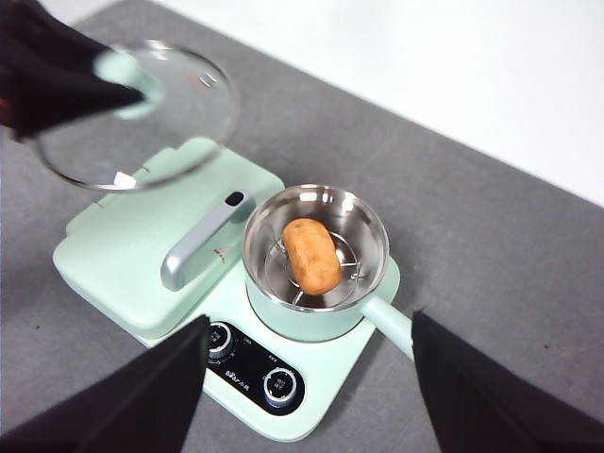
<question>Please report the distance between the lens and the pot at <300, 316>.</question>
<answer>42 centimeters, roughly.</answer>
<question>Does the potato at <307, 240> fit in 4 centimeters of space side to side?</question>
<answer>Nope</answer>
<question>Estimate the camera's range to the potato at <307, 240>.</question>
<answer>Depth: 45 centimeters.</answer>
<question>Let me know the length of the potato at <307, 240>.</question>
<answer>My estimate is 9 centimeters.</answer>
